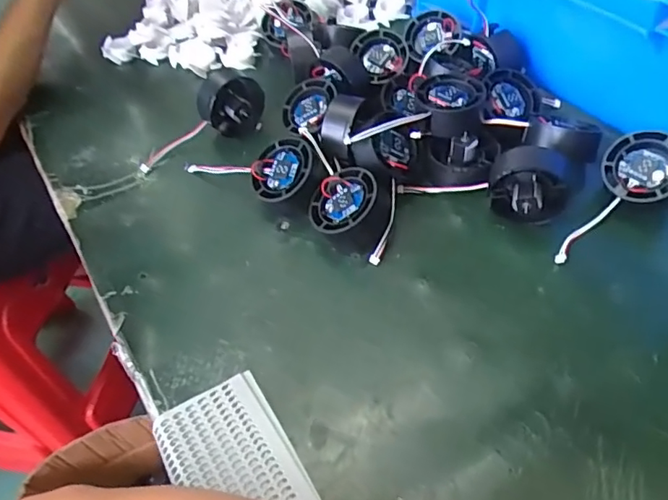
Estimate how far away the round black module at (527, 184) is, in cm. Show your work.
Endpoints: (488, 184), (576, 184)
True span ≈ 6.1 cm
Span in pixels = 576 - 488 = 88 px
Focal length ≈ 550 px
Distance from the camera = focal length · true span / span in pixels = 550 · 6.1 / 88 = 38.1 cm
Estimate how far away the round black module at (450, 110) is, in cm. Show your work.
Endpoints: (415, 96), (485, 96)
True span ≈ 5.5 cm
Span in pixels = 485 - 415 = 70 px
Distance from the camera = focal length · true span / span in pixels = 550 · 5.5 / 70 = 43.2 cm
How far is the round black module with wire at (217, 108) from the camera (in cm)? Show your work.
Endpoints: (223, 70), (144, 175)
True span ≈ 11.2 cm
Span in pixels = √((223 - 144)² + (175 - 70)²) = 131 px
Distance from the camera = focal length · true span / span in pixels = 550 · 11.2 / 131 = 47.0 cm
